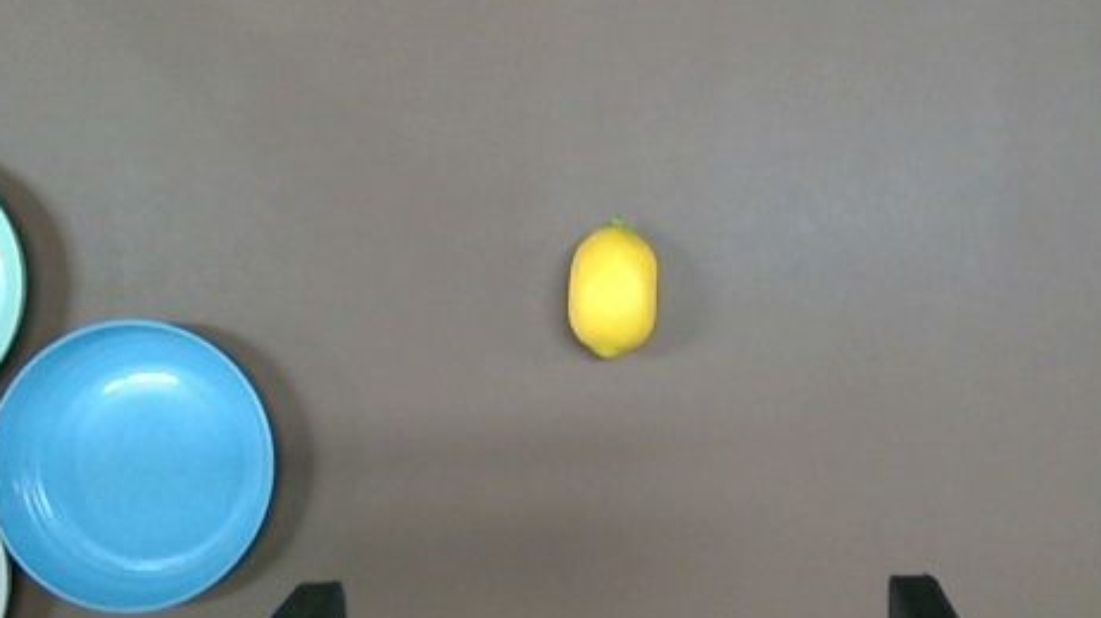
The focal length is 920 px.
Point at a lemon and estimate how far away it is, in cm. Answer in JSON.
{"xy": [614, 269], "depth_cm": 59.4}
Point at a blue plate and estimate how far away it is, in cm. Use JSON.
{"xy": [129, 467], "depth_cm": 63.5}
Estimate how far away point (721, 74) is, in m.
0.655
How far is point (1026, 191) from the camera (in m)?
0.648
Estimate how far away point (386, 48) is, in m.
0.658
